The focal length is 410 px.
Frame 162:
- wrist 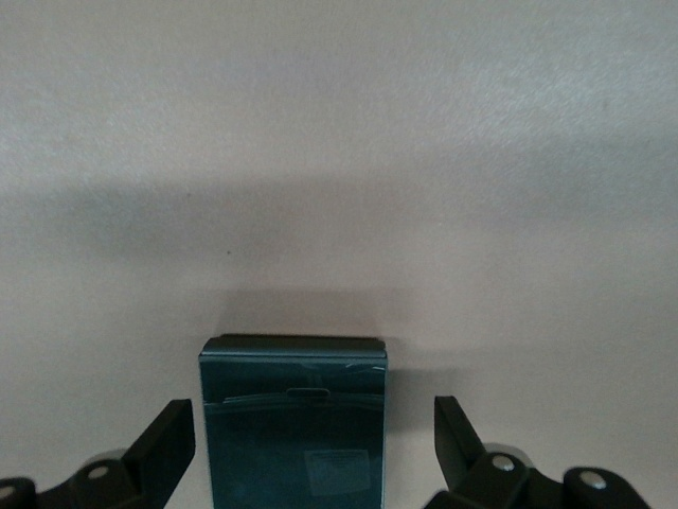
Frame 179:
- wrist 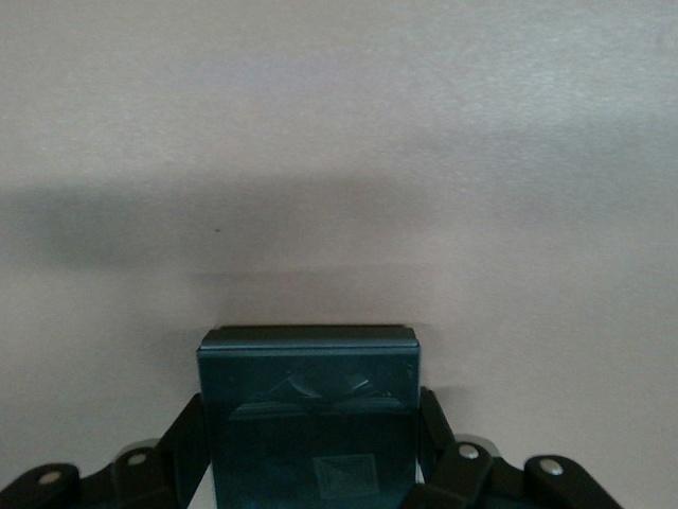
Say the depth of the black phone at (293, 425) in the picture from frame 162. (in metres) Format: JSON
{"value_m": 0.155}
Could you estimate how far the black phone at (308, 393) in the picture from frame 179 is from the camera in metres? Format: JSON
{"value_m": 0.129}
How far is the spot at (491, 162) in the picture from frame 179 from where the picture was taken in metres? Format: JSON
{"value_m": 0.130}
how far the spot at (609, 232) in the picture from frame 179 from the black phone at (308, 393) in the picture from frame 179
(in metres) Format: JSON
{"value_m": 0.111}
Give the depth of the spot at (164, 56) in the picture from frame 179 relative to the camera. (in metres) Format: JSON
{"value_m": 0.124}
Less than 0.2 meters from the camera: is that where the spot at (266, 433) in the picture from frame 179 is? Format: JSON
{"value": true}
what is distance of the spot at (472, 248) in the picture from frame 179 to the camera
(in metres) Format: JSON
{"value_m": 0.136}
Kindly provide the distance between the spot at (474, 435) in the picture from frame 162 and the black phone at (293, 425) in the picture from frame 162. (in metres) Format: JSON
{"value_m": 0.068}
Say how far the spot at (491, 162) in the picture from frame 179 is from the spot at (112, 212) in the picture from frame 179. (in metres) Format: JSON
{"value_m": 0.124}
